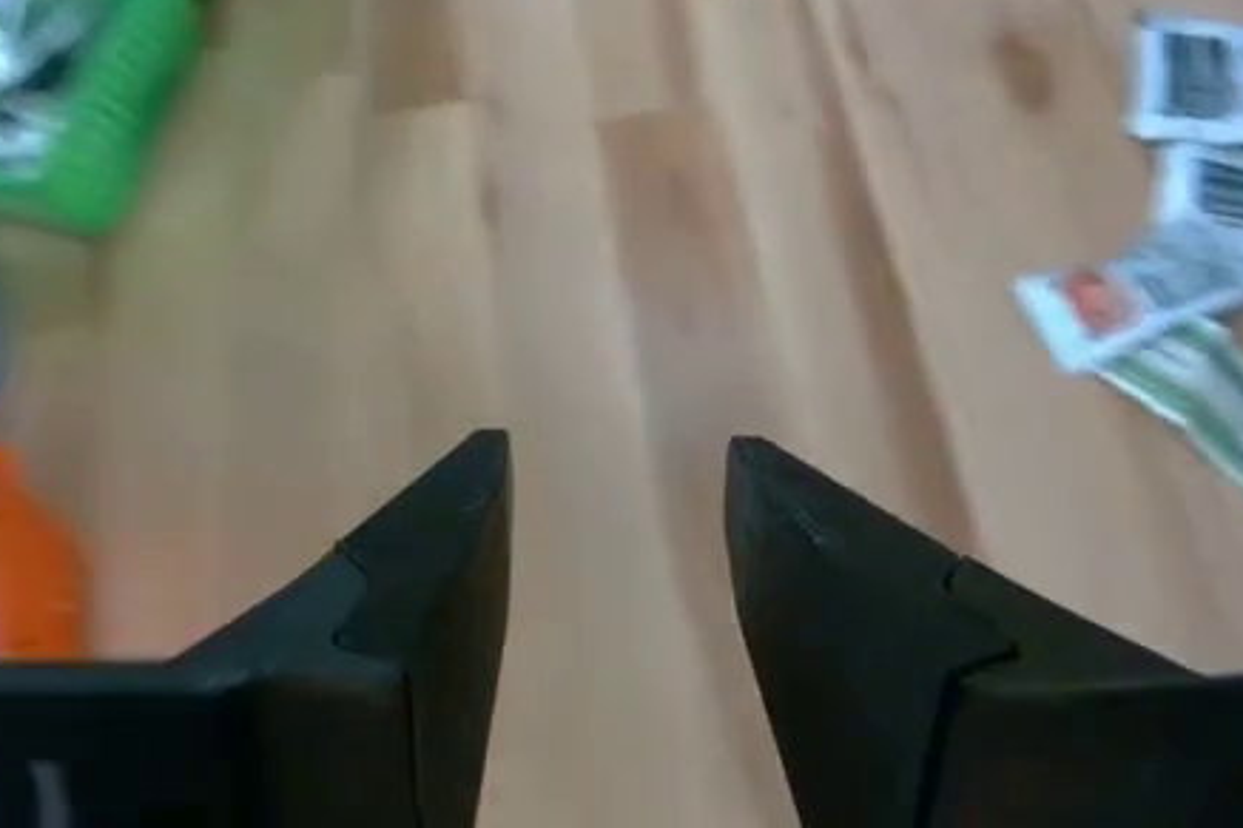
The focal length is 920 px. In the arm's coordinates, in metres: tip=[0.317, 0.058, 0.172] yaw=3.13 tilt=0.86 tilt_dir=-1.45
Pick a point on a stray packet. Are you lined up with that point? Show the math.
Stray packet: pixel (1107, 305)
Where the gripper would land, going straight down: (682, 678)
Error right in the picture ~ 0.139 m
Error up in the picture ~ 0.106 m
Picture right, in the arm's axes = (cos(yaw), sin(yaw)) = (cos(3.13), sin(3.13)) = (-1.000, 0.012)
Picture up, in the arm's axes = (-sin(yaw), cos(yaw)) = (-0.012, -1.000)
Move = error right * picture right + error up * picture up = 0.139 * (-1.000, 0.012) + 0.106 * (-0.012, -1.000) = (-0.140, -0.104) m
New position = tip + move = (0.317, 0.058) + (-0.140, -0.104) = (0.177, -0.046) m
Distance to move = sqrt((-0.140)**2 + (-0.104)**2) = 0.174 m
Lined up (within 0.02 m)? 0.174 >= 0.02, so no
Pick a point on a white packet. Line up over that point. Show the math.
White packet: pixel (1221, 75)
Where the gripper would land, going straight down: (682, 678)
Error right in the picture ~ 0.196 m
Error up in the picture ~ 0.188 m
Picture right, in the arm's axes = (cos(yaw), sin(yaw)) = (cos(3.13), sin(3.13)) = (-1.000, 0.012)
Picture up, in the arm's axes = (-sin(yaw), cos(yaw)) = (-0.012, -1.000)
Move = error right * picture right + error up * picture up = 0.196 * (-1.000, 0.012) + 0.188 * (-0.012, -1.000) = (-0.198, -0.186) m
New position = tip + move = (0.317, 0.058) + (-0.198, -0.186) = (0.119, -0.128) m
Distance to move = sqrt((-0.198)**2 + (-0.186)**2) = 0.272 m
Lined up before the move (within 0.02 m)? 0.272 >= 0.02, so no
